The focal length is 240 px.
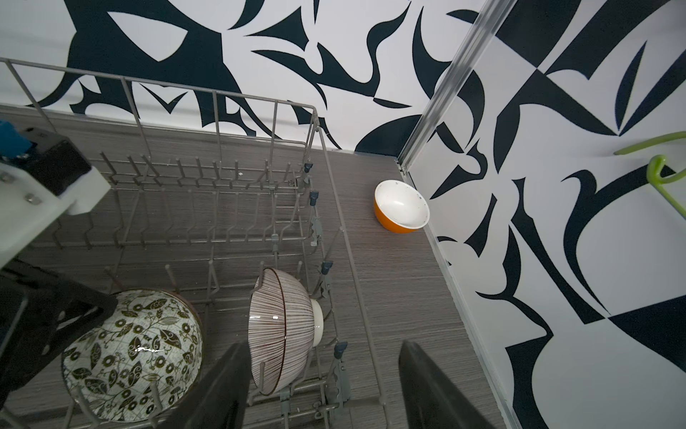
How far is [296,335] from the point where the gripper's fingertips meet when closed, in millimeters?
135

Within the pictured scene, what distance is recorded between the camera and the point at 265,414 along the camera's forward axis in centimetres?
27.9

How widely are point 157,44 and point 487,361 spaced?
75.9 cm

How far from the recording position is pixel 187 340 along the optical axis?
0.229 m

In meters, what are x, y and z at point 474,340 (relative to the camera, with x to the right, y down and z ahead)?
(0.242, 0.194, 0.402)

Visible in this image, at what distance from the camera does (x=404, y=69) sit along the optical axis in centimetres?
52.8

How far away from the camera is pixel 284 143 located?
1.898ft

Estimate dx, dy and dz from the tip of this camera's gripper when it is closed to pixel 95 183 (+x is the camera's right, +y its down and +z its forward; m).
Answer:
(-0.166, -0.072, 0.074)

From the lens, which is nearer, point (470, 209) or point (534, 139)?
point (534, 139)

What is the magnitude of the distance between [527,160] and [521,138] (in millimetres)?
39

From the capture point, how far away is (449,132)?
0.566 meters

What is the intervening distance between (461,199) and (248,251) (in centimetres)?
45.2

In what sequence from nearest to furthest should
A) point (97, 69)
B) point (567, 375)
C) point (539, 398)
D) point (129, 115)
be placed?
point (567, 375)
point (539, 398)
point (97, 69)
point (129, 115)

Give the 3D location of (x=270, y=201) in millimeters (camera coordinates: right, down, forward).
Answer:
(-114, -27, 461)

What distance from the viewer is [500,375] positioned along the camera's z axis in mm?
427

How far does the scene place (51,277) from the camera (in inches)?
6.03

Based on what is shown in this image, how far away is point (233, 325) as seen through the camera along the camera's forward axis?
1.062 feet

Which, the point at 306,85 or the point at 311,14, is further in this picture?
the point at 306,85

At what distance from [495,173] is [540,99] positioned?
0.406ft

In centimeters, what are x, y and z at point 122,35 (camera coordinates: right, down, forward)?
(-36.0, -29.3, 41.6)

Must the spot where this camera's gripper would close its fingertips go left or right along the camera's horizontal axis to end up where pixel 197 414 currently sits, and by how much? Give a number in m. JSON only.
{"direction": "left", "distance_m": 0.034}

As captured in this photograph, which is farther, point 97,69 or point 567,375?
point 97,69

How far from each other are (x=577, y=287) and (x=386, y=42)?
500mm

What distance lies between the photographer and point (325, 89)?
0.533 meters

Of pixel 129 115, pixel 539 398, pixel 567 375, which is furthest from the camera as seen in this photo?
pixel 129 115

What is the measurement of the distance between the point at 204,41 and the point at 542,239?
65.8 cm

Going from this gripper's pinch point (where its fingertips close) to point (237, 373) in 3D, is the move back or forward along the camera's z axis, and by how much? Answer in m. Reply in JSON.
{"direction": "back", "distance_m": 0.019}
